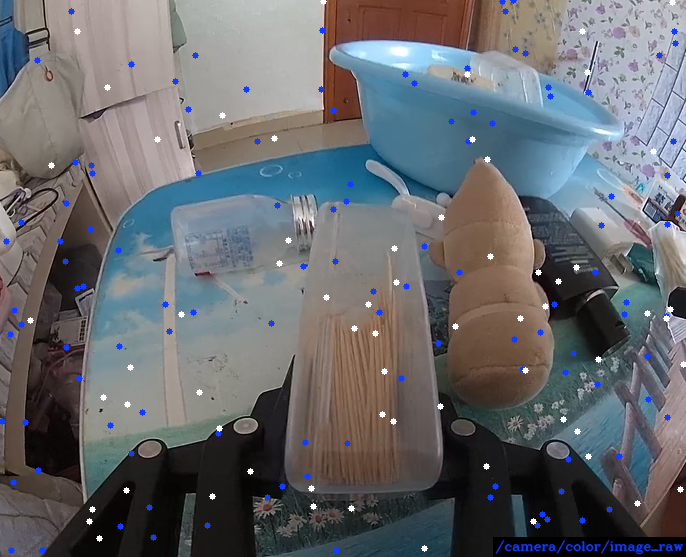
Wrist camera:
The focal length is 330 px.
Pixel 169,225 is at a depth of 20.9cm.
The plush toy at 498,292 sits 11.3cm from the camera.
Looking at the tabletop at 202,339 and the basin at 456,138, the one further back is the basin.
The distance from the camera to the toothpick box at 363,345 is 7.9cm.
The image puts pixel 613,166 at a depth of 101.3cm.
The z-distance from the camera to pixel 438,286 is 17.0cm.
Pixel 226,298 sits 16.4cm from the camera.
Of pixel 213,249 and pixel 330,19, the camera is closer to pixel 213,249.
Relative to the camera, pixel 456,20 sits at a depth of 132.6cm.
